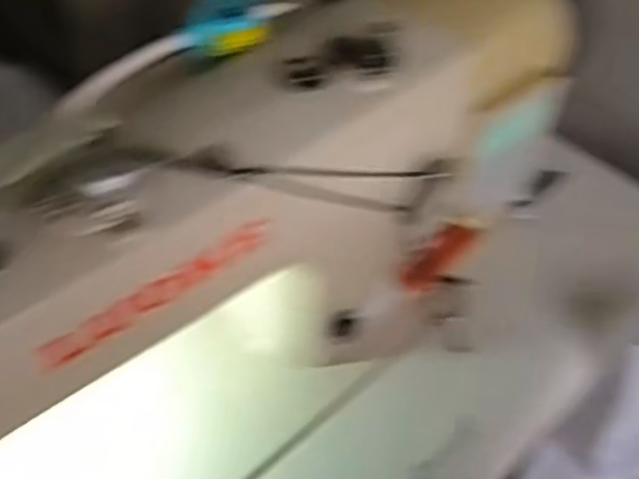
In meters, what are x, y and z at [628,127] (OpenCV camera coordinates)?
(0.347, -0.127, 0.859)

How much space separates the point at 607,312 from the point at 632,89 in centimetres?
37.7

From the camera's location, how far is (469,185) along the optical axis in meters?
0.520

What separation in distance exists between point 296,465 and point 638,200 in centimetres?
38.4

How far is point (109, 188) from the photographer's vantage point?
13.56 inches

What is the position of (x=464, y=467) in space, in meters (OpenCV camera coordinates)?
(0.098, 0.157, 0.513)

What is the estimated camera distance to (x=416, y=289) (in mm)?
527

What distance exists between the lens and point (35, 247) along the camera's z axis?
0.330 m

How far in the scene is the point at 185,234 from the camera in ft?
1.173

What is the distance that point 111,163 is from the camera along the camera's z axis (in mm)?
348

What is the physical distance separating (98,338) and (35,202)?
7.0 centimetres

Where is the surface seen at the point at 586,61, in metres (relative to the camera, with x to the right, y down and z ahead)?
(0.307, -0.206, 0.879)

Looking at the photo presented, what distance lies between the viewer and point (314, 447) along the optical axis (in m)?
0.510

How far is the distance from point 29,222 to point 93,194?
32mm

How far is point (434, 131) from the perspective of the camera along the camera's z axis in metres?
0.459

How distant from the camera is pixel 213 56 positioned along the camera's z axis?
1.473 ft
